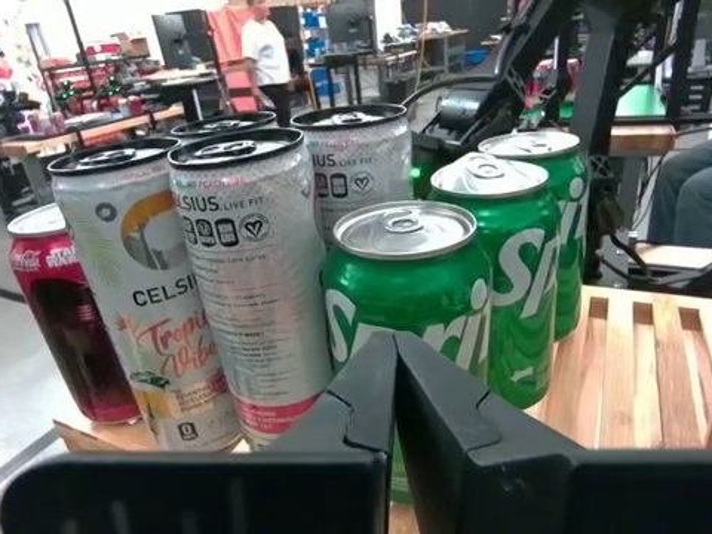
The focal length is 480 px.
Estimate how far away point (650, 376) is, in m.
0.27
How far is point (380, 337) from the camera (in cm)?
10.1
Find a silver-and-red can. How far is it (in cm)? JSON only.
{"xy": [43, 260], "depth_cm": 22.8}
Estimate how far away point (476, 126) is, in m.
0.47
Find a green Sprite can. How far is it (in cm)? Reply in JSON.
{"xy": [494, 186], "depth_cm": 20.8}
